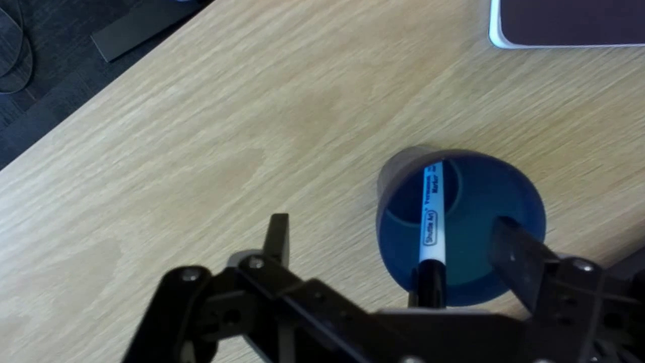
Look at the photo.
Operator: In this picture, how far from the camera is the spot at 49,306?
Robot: 0.290 metres
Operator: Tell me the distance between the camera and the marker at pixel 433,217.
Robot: 0.197 metres
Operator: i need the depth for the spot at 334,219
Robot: 0.266 metres
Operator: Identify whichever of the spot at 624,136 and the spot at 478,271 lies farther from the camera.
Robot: The spot at 624,136
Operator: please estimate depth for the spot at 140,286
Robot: 0.283 metres
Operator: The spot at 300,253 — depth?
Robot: 0.273 metres
